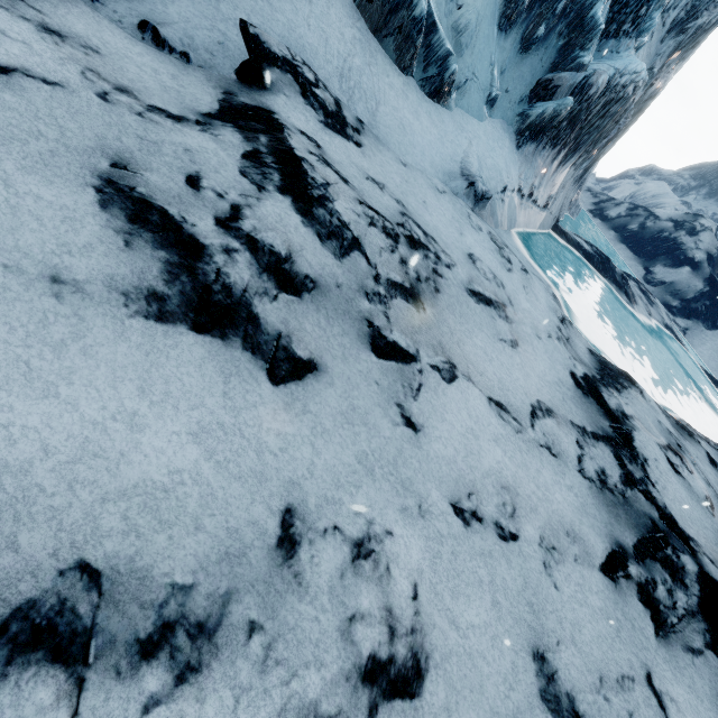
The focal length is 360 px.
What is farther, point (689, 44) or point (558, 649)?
point (689, 44)

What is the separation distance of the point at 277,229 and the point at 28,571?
145 inches

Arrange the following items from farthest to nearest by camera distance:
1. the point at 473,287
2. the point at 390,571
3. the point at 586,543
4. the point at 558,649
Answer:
the point at 473,287
the point at 586,543
the point at 558,649
the point at 390,571

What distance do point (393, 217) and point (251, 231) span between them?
10.00 feet

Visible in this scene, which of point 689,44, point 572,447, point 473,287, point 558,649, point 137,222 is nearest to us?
point 137,222

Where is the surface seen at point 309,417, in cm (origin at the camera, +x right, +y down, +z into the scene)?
(-49, 58, 352)

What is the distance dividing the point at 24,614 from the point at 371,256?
466cm

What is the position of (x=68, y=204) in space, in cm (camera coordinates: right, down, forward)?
(-257, -137, 318)

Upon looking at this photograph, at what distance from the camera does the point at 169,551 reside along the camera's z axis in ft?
7.70

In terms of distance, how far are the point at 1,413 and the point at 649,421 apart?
36.3 ft

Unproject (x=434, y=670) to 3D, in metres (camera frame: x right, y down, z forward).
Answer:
(0.62, 2.55, 2.94)

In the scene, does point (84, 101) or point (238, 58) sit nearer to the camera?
point (84, 101)

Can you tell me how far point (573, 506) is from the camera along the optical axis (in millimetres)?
5215

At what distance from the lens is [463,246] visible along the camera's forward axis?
825 centimetres

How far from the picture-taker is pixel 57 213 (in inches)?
122

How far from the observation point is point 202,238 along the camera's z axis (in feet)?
12.1

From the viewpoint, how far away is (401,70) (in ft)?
30.8

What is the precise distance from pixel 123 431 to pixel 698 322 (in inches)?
1626

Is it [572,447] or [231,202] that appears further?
[572,447]

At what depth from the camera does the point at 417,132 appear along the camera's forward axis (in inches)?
371

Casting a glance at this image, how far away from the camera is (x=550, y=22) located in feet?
38.9

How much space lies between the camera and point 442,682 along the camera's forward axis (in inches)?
116

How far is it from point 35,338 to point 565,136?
18.2 meters
